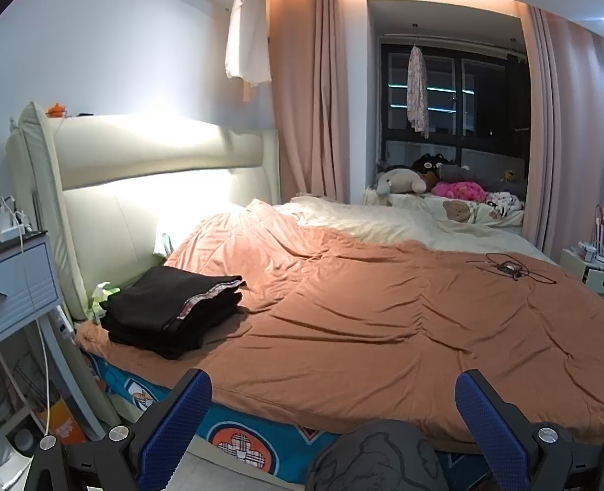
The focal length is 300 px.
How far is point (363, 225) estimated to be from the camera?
4.540 feet

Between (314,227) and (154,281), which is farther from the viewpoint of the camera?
(314,227)

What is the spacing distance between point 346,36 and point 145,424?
90.52 inches

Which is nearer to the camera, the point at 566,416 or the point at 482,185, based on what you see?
the point at 566,416

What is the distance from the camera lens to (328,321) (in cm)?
68.1

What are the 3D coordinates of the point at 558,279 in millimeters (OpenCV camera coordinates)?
(1017, 97, 840)

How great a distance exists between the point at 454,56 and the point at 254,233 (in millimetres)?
2629

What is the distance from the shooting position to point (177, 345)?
507mm

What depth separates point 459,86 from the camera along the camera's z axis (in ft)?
7.304

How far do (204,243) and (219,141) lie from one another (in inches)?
28.68

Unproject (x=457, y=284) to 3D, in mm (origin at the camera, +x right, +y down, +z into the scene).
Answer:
(505, 116, 854)

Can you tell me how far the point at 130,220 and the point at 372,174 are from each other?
1738 millimetres

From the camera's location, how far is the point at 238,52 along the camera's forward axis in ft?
4.118

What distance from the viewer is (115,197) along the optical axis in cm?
86.3

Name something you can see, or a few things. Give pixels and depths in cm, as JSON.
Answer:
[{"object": "orange bedspread", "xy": [376, 326], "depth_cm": 65.5}]

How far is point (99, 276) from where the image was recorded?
78.4 cm

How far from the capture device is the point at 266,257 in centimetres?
103.6

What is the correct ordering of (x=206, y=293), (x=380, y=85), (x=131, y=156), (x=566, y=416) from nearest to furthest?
(x=566, y=416) → (x=206, y=293) → (x=131, y=156) → (x=380, y=85)
